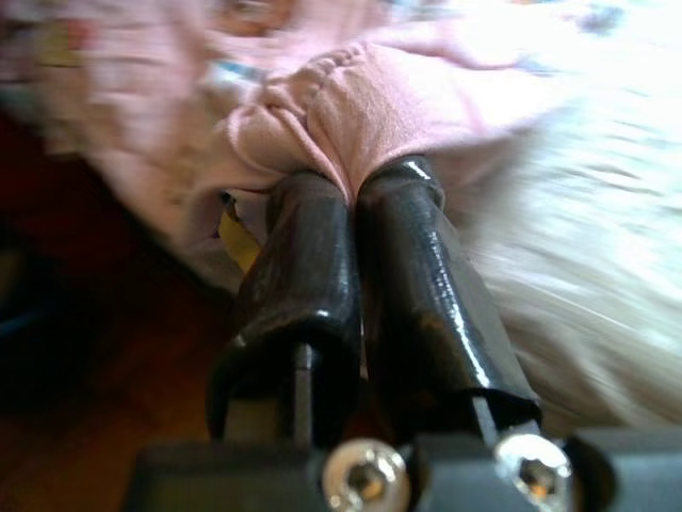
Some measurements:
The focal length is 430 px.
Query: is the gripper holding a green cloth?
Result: no, the cloth is pink
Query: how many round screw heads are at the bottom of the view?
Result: two
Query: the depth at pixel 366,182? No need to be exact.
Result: Somewhere near 8 cm.
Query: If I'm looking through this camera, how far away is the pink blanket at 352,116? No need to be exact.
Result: Roughly 9 cm.
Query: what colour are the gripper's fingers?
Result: black
